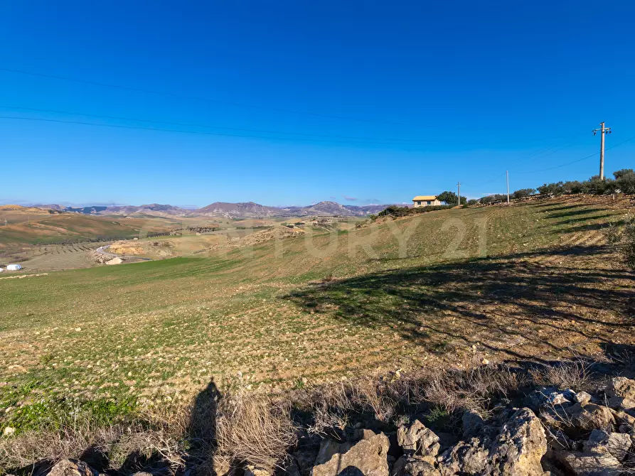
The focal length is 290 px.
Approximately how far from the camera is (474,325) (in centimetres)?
1048

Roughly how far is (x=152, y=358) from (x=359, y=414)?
8.40 metres

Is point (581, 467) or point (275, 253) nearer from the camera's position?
point (581, 467)

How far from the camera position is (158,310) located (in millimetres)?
19422

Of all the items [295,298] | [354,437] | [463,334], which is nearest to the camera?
[354,437]

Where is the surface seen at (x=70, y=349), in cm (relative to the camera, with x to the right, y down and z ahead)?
(-1035, 468, 1215)

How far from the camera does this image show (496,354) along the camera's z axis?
841 centimetres

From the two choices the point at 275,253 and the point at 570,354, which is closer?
the point at 570,354

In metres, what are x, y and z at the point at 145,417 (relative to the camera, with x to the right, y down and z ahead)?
(-4.25, 4.43, 7.18)

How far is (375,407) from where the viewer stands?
556cm

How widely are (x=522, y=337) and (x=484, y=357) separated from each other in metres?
1.92

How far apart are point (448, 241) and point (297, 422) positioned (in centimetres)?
2675

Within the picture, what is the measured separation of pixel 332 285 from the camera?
2073cm

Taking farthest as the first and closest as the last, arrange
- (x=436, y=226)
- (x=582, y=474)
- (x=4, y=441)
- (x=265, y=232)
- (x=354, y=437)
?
(x=265, y=232) > (x=436, y=226) > (x=4, y=441) > (x=354, y=437) > (x=582, y=474)

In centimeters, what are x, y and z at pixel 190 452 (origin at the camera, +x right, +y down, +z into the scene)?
(-227, 382, 518)

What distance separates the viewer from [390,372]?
8.23 meters

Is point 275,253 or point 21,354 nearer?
point 21,354

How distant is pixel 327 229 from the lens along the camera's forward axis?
231ft

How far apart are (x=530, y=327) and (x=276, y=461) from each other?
30.8 ft

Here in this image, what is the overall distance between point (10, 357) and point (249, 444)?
1322 centimetres

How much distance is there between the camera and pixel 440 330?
1051cm

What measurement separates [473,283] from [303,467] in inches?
538

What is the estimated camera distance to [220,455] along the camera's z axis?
4691 millimetres
